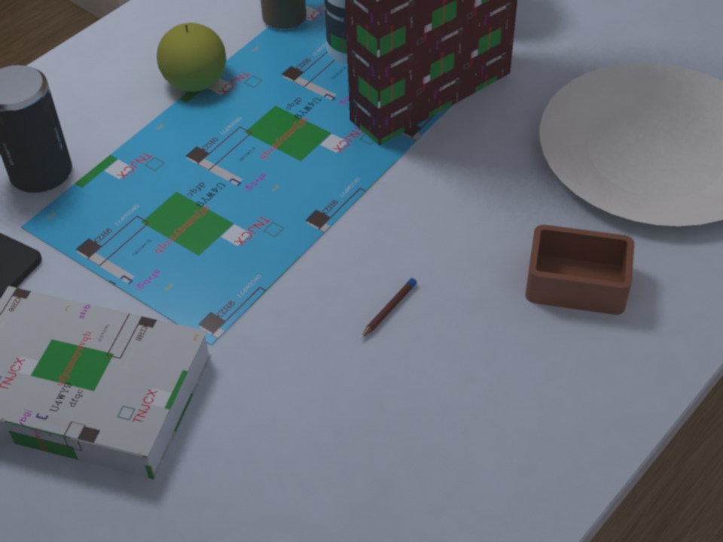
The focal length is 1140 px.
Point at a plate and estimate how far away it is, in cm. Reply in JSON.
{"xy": [640, 142], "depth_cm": 121.0}
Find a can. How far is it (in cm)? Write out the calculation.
Pixel: (31, 132)
Edge pixels: (8, 66), (46, 191)
Size in pixels = sqrt((46 - 8)**2 + (191 - 66)**2) = 131 px
Actual size ~ 13.2 cm
Depth = focal length * actual size / size in pixels = 1140 * 13.2 / 131 = 114.9 cm
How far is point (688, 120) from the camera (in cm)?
123.1
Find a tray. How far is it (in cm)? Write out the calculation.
Pixel: (580, 269)
Edge pixels: (575, 309), (586, 231)
Size in pixels = sqrt((586 - 575)**2 + (309 - 231)**2) = 79 px
Actual size ~ 7.6 cm
Depth = focal length * actual size / size in pixels = 1140 * 7.6 / 79 = 109.7 cm
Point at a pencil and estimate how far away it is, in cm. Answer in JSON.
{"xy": [389, 306], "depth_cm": 106.9}
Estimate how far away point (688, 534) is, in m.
1.664
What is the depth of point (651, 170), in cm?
118.3
